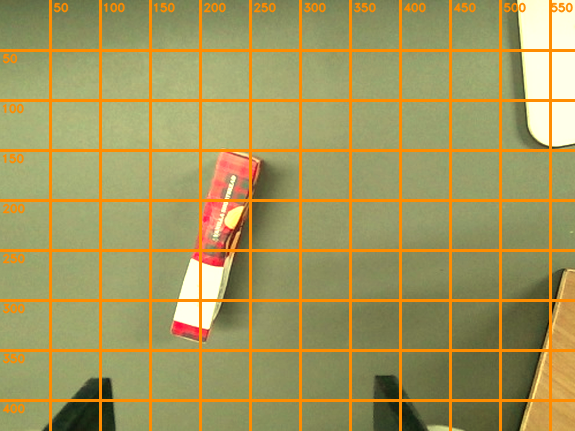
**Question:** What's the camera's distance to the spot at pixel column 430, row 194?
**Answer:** 55.4 cm

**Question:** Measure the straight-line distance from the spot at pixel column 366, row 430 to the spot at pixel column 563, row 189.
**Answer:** 40.9 cm

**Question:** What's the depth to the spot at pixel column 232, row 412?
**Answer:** 58.7 cm

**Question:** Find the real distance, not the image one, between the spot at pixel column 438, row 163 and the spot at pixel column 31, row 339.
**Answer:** 56.7 cm

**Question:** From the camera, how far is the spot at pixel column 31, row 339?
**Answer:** 56.9 cm

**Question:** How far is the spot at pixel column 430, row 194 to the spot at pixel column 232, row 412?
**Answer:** 38.4 cm

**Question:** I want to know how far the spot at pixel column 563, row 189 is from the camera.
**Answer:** 55.9 cm

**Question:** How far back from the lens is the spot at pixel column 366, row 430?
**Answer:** 61.8 cm

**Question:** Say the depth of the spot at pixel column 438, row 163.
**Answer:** 55.0 cm

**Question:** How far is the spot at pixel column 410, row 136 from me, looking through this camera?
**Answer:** 54.5 cm

